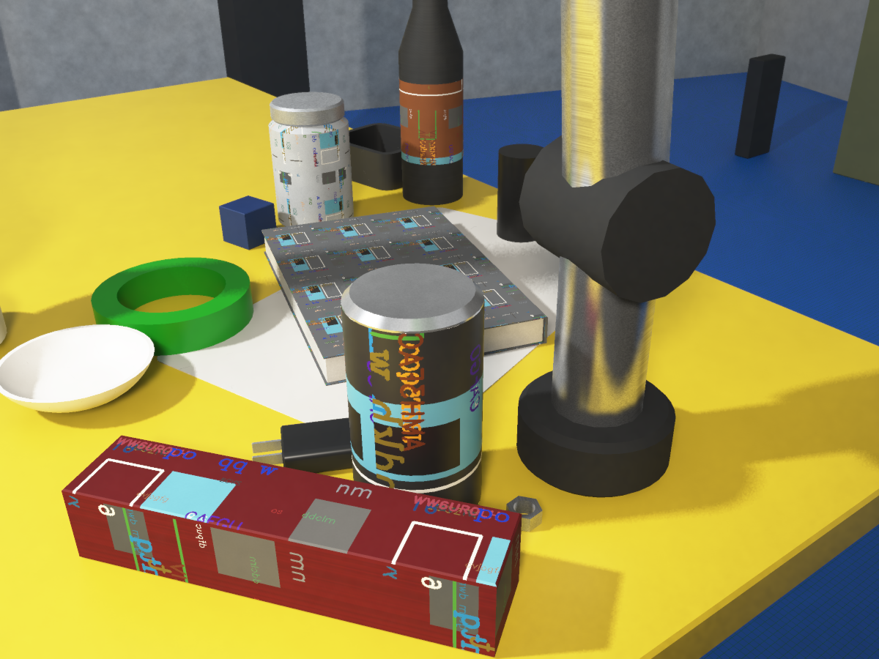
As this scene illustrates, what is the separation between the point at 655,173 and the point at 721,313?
0.290 metres

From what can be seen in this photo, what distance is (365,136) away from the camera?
94.9cm

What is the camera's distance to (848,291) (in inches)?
92.89

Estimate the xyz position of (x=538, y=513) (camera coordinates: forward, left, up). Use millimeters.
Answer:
(433, -49, -92)

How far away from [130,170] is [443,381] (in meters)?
0.679

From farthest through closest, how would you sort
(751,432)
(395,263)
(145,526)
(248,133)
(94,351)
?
(248,133) → (395,263) → (94,351) → (751,432) → (145,526)

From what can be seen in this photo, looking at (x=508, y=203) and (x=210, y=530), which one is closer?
(x=210, y=530)

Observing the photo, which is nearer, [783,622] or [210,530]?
[210,530]

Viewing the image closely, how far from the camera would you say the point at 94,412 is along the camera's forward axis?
1.742 feet

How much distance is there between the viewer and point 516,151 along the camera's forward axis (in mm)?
736

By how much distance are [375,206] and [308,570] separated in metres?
0.513

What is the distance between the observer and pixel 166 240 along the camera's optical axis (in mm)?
769

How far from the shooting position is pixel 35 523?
443 mm

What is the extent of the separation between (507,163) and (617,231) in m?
0.360

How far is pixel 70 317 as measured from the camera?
641mm

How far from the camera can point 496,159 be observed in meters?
3.408

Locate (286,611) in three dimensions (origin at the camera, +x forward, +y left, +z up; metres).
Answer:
(0.389, 0.069, -0.126)
